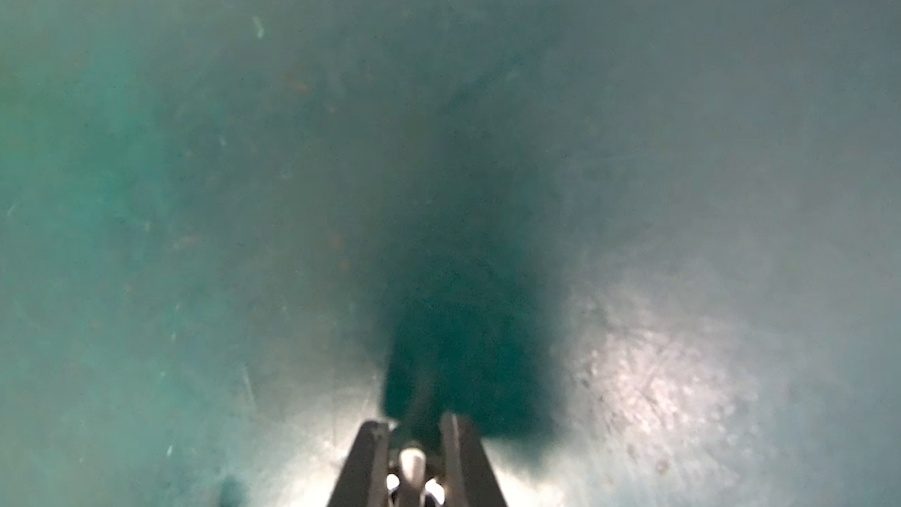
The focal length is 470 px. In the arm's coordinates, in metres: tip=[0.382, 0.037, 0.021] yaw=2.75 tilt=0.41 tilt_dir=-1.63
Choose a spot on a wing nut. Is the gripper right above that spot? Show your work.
Wing nut: pixel (411, 477)
Going straight down, the gripper lands at: (406, 465)
Error right in the picture ≈ 0.002 m
Error up in the picture ≈ 0.001 m
Picture right, in the arm's axes = (cos(yaw), sin(yaw)) = (cos(2.75), sin(2.75)) = (-0.924, 0.382)
Picture up, in the arm's axes = (-sin(yaw), cos(yaw)) = (-0.382, -0.924)
Move = error right × picture right + error up × picture up = 0.002 × (-0.924, 0.382) + 0.001 × (-0.382, -0.924) = (-0.002, 0.000) m
New position = tip + move = (0.382, 0.037) + (-0.002, 0.000) = (0.380, 0.037) m
Distance to move = √((-0.002)² + 0.000²) = 0.002 m
Lined up (within 0.02 m)? 0.002 < 0.02, so yes
